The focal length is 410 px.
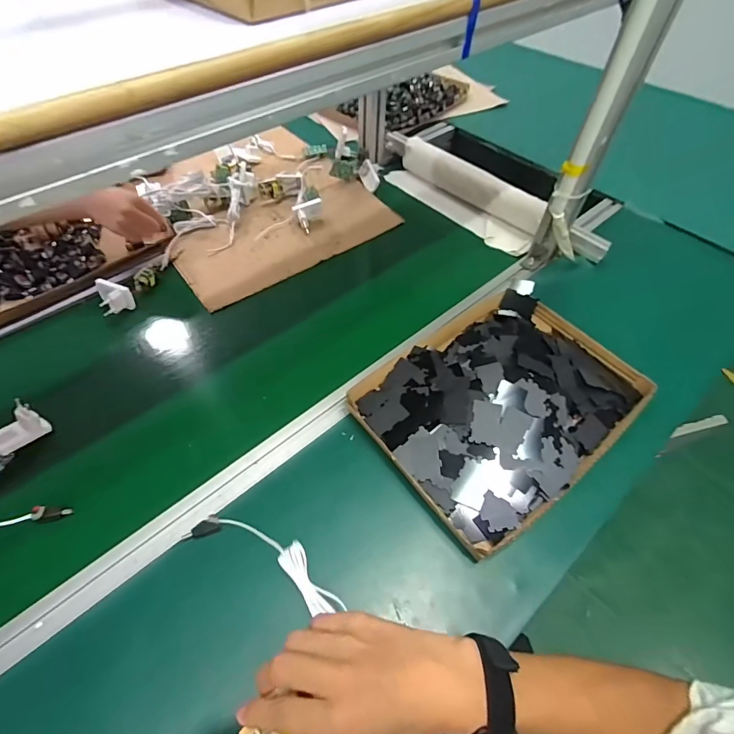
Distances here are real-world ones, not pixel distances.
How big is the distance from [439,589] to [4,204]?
0.459m

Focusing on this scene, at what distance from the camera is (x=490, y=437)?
487mm

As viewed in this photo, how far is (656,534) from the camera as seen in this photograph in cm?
124.1

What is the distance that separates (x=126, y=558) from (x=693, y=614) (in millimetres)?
1453

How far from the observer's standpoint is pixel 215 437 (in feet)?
2.062

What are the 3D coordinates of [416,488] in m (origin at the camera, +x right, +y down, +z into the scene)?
(0.057, 0.139, 0.469)

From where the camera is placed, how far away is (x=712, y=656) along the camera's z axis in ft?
3.605

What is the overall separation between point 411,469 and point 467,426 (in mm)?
87

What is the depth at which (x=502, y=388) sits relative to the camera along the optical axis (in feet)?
1.683

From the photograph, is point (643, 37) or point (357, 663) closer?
point (357, 663)

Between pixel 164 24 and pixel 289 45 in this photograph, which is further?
pixel 164 24

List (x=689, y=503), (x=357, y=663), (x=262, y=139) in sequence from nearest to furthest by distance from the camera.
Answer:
1. (x=357, y=663)
2. (x=262, y=139)
3. (x=689, y=503)

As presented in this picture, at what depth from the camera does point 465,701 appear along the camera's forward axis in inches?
10.83

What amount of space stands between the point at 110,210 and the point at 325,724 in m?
0.670

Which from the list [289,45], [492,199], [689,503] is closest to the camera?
[289,45]

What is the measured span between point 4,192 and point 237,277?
501 millimetres

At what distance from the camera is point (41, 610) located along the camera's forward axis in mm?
410

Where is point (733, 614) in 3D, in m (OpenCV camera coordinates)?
(1.019, 0.689, 1.136)

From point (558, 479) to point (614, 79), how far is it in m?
0.484

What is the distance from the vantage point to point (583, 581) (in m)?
1.155

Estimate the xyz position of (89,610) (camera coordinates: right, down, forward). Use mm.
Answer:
(-280, 245, 412)

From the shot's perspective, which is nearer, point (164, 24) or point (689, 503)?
point (164, 24)

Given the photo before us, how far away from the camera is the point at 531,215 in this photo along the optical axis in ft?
2.483
